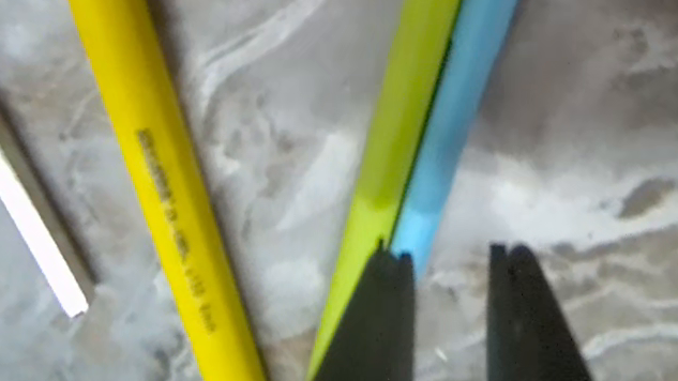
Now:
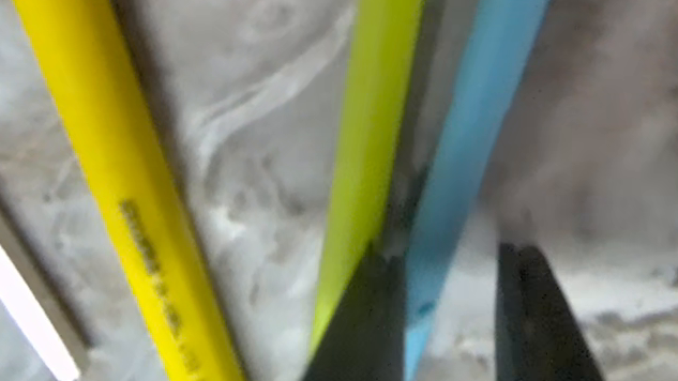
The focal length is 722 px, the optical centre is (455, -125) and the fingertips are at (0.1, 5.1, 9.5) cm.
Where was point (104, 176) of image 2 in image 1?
[126, 113]
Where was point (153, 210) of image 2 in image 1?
[166, 140]
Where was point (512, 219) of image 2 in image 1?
[478, 155]
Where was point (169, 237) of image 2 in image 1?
[179, 166]
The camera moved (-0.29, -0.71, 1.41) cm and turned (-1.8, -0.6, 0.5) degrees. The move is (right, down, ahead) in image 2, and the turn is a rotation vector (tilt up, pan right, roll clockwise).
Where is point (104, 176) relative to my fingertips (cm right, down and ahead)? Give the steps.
In image 1: (126, 113)
Lens distortion: small
Without the rotation = (126, 113) rotated by (1.8, 0.6, -0.5) degrees = (140, 90)
Parallax in y = 90 - 176 = -86 px
Pixels from centre = 90 - (-125) = 215 px
Depth = (focal length * move down - pixels from centre * move ahead) / parallax = (722 * (-0.71) - 215 * 1.41) / (-86) = (-512.62 - 303.15) / (-86) = -815.77 / (-86) = 9.5 cm
Right of the camera ~ -4.6 cm
Down from the camera ~ 3.7 cm
Offset = (right, down, depth) - fingertips = (-4.6, 3.7, 9.5) - (0.1, 5.1, 9.5) = (-4.7, -1.4, 0.0) cm
Between the fingers? maybe
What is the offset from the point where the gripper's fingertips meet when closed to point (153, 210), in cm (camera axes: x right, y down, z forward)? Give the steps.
In image 1: (166, 140)
Lens distortion: small
Without the rotation = (166, 140) rotated by (1.8, 0.6, -0.5) degrees = (180, 116)
Parallax in y = 116 - 210 = -94 px
Pixels from centre = 116 - (-125) = 241 px
Depth = (focal length * move down - pixels from centre * move ahead) / parallax = (722 * (-0.71) - 241 * 1.41) / (-94) = (-512.62 - 339.81) / (-94) = -852.43 / (-94) = 9.1 cm
Right of the camera ~ -3.8 cm
Down from the camera ~ 3.9 cm
Offset = (right, down, depth) - fingertips = (-3.8, 3.9, 9.1) - (0.1, 5.1, 9.5) = (-3.9, -1.2, -0.4) cm
Between the fingers? maybe
